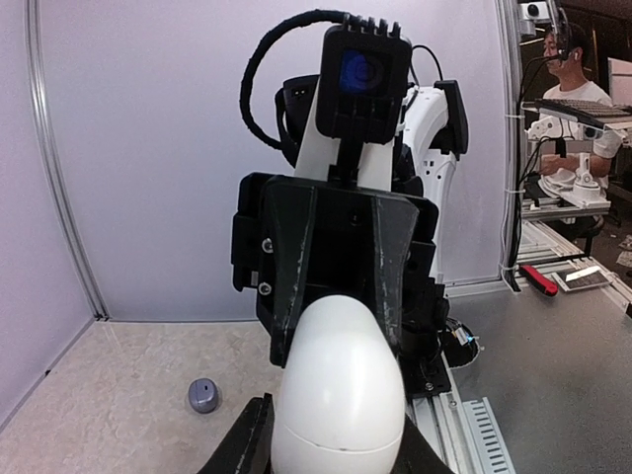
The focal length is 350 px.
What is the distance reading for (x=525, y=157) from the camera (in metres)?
0.601

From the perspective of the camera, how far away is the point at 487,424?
0.386 metres

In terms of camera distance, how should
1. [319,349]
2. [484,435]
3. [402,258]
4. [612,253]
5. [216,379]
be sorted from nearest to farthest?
[319,349]
[402,258]
[484,435]
[216,379]
[612,253]

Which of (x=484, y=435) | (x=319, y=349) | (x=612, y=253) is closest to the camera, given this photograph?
(x=319, y=349)

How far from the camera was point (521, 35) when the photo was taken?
51.4cm

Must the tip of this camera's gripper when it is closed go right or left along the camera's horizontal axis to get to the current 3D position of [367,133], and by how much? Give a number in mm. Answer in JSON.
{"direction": "right", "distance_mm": 20}

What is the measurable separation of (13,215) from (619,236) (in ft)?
12.641

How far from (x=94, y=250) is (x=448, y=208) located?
33.07 inches

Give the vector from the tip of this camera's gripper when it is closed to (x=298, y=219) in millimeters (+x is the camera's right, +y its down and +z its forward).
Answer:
(-8, -57, 37)

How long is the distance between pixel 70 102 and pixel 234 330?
2.119 ft

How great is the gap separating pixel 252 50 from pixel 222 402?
24.34 inches

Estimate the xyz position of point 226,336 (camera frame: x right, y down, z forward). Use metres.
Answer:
(-0.181, 0.197, 0.664)

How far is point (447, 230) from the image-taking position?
69.4 centimetres

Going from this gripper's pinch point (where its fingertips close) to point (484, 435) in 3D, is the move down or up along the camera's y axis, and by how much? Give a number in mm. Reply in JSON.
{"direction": "down", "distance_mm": 210}

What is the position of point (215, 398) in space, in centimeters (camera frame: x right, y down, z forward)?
(-15.8, 25.0, 48.8)

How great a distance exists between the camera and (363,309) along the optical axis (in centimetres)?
9.7

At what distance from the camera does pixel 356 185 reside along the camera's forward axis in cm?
17.6

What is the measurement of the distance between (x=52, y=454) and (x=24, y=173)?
0.589m

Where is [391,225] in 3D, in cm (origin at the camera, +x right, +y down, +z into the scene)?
(2.9, -0.5, 13.4)

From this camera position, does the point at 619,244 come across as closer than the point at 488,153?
No

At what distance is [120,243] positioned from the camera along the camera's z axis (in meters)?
0.747

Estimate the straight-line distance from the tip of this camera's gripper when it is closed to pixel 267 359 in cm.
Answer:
52.7

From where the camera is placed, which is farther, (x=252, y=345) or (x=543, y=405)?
(x=252, y=345)

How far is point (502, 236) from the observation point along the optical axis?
0.685m

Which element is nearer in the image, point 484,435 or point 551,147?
point 484,435

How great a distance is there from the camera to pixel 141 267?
2.512 feet

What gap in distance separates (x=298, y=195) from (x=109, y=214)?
75.4 cm
